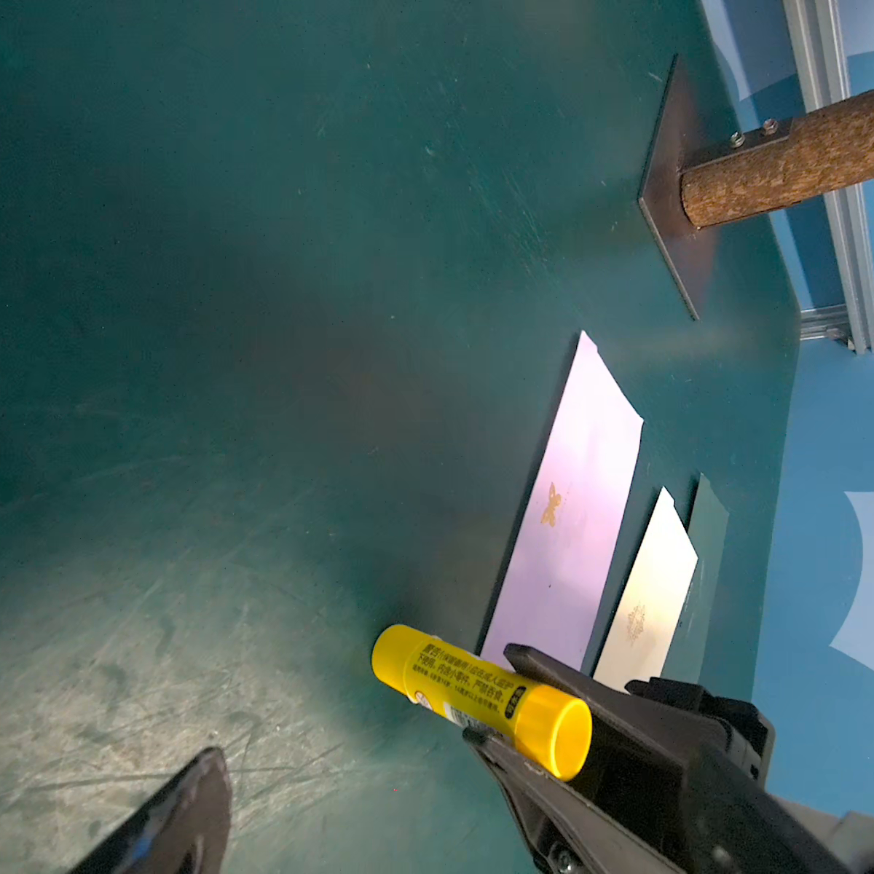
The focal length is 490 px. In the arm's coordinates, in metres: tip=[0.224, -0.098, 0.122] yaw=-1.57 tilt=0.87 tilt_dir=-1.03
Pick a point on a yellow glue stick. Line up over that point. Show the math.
Yellow glue stick: at (469, 690)
Where the gripper would land: (233, 604)
Offset right in the image ~ 0.060 m
Offset up in the image ~ -0.030 m
Image right, in the arm's axes = (cos(yaw), sin(yaw)) = (cos(-1.57), sin(-1.57)) = (0.001, -1.000)
Image up, in the arm's axes = (-sin(yaw), cos(yaw)) = (1.000, 0.001)
Move = offset right * image right + offset up * image up = 0.060 * (0.001, -1.000) + (-0.030) * (1.000, 0.001) = (-0.030, -0.060) m
Goal = tip + move = (0.224, -0.098) + (-0.030, -0.060) = (0.194, -0.158) m
Distance to move = sqrt((-0.030)**2 + (-0.060)**2) = 0.067 m
Already lined up (within 0.02 m)? 0.067 >= 0.02, so no
